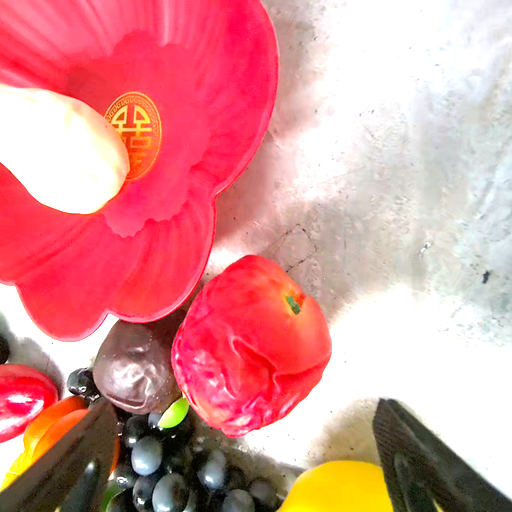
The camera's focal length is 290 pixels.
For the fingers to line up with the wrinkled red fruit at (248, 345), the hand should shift 0.3cm right.
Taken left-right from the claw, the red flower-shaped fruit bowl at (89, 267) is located 10.6cm left.
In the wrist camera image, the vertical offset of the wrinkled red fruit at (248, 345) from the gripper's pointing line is 0.9cm up.
